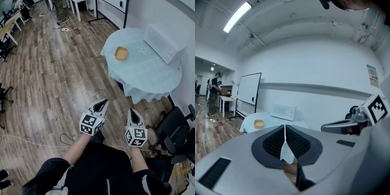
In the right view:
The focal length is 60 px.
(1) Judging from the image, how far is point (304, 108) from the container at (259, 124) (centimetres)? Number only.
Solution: 93
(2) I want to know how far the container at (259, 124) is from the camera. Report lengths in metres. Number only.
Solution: 0.60
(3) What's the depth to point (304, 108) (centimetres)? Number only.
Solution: 124
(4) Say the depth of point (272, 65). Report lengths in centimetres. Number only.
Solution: 142
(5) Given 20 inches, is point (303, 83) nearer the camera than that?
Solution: no
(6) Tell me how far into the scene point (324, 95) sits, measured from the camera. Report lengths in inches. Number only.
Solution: 46
